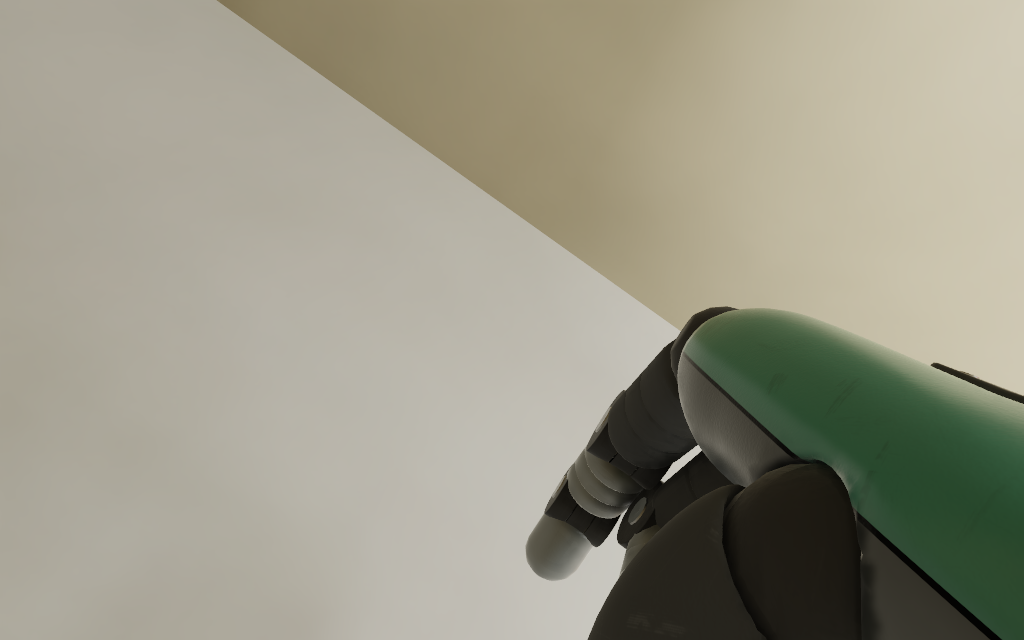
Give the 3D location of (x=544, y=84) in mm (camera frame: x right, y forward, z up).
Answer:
(38, 834, 278)

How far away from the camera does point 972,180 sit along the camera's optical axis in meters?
0.754

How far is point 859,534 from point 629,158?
0.807m

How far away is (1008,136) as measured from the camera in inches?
28.43

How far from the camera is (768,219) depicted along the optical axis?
842mm

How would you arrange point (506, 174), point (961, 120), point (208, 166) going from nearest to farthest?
point (208, 166)
point (961, 120)
point (506, 174)

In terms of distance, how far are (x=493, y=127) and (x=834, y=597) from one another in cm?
84.7

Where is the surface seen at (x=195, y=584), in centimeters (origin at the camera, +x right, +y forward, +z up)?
(-12.8, 28.5, -10.7)

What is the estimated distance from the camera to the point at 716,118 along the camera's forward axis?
79.8 cm

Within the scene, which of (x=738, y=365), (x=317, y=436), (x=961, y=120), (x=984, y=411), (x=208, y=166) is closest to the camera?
(x=984, y=411)

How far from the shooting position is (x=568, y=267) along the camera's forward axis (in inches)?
22.92

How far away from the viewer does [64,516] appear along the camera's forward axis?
0.909ft

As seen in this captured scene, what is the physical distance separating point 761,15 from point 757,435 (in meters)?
0.736

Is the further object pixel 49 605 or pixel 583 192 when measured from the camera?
pixel 583 192

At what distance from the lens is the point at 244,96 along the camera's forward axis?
0.507 metres

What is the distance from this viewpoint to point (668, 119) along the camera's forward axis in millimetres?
814

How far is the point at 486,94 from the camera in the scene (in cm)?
86.2

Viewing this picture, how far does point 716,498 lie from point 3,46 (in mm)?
496

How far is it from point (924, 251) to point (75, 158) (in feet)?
2.710

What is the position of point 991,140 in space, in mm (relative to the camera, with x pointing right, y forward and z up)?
(494, 729, 185)

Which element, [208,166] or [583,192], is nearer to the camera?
[208,166]

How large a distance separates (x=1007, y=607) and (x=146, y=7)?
0.604 meters
